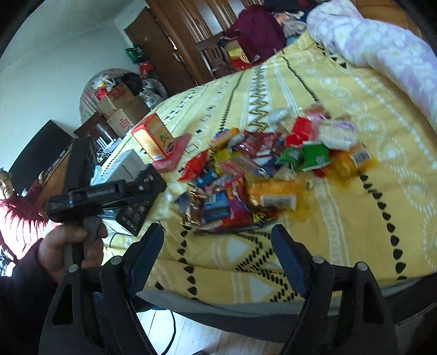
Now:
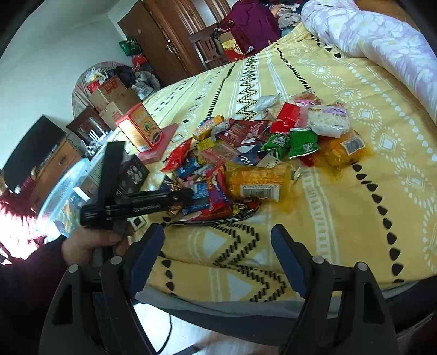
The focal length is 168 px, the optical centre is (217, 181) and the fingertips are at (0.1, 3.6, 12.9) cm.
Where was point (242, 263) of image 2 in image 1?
[263, 267]
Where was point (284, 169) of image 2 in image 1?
[299, 181]
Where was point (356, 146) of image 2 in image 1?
[363, 158]
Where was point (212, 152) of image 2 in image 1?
[231, 164]
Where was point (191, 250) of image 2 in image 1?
[215, 256]
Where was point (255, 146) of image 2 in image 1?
[271, 159]
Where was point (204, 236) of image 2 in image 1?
[227, 243]
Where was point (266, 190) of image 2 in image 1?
[285, 200]
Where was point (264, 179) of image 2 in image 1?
[282, 189]
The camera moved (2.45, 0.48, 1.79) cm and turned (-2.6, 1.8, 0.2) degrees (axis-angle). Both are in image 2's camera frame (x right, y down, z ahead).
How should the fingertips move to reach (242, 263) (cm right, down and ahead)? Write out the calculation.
Same point in image 1: (263, 267)
Lens distortion: too large to triangulate
Depth: about 18.3 cm
Right of the camera: about 3.0 cm
Down from the camera: about 9.8 cm
Offset = (right, down, depth) - fingertips = (3.0, 9.8, 18.3) - (0.1, 3.6, 12.9) = (2.9, 6.2, 5.4) cm
Between the fingers? no
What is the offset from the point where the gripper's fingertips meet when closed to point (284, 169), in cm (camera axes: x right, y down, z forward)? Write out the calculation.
Same point in image 1: (299, 181)
Lens distortion: small
Corrected for the turn = (299, 181) rotated by (2.6, -1.8, -0.2) degrees = (293, 173)
Shift in x = 293 - 284 = 9 px, too small to triangulate
Depth: about 20.9 cm
Right of the camera: about 8.8 cm
Down from the camera: about -1.6 cm
Offset = (right, down, depth) - fingertips = (8.8, -1.6, 20.9) - (0.1, 3.6, 12.9) = (8.7, -5.2, 8.0) cm
Between the fingers? no
